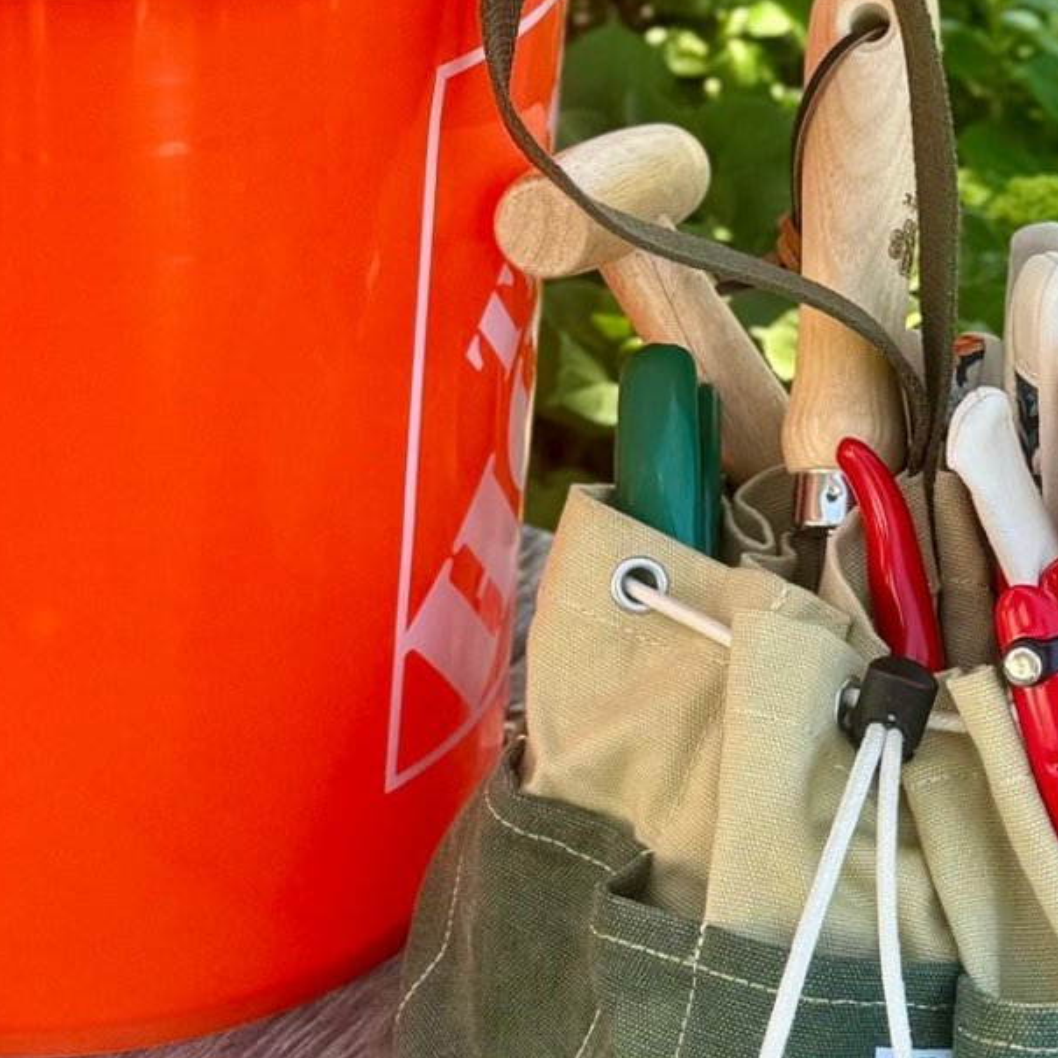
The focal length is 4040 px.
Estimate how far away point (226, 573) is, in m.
1.012
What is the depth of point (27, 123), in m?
0.941
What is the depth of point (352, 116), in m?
0.974
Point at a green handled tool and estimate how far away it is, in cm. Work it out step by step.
Pixel: (670, 445)
Endpoints: (654, 342), (684, 545)
Size in pixels = √((684 - 654)² + (545 - 342)²) = 205 px
Actual size ≈ 5.0 cm
Depth = focal length · actual size / size in pixels = 4040 · 5.0 / 205 = 98.5 cm
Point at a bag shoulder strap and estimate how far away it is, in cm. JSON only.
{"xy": [922, 62], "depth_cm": 96.3}
